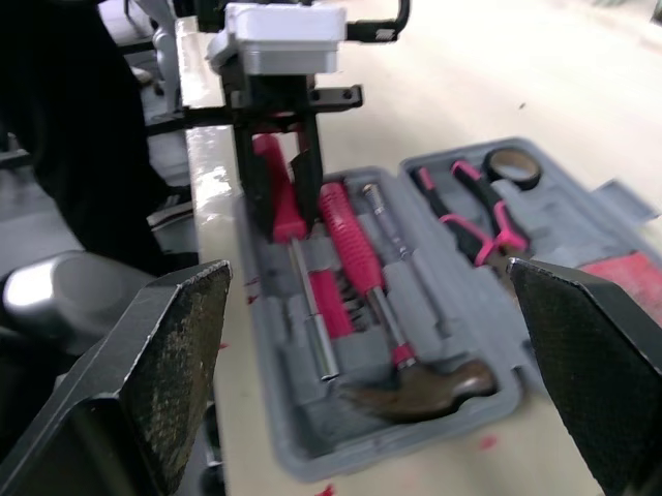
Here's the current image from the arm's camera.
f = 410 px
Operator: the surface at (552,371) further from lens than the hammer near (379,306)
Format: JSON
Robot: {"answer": false}
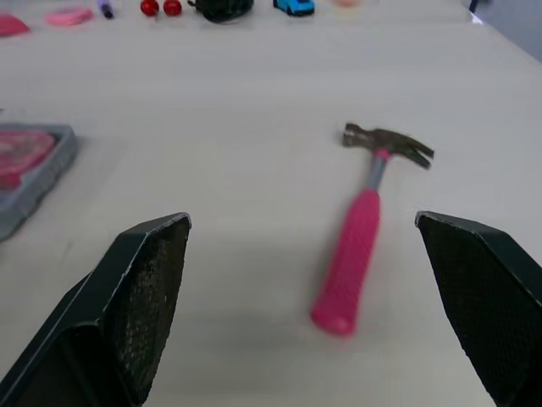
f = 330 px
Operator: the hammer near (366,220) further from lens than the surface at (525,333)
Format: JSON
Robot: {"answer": true}
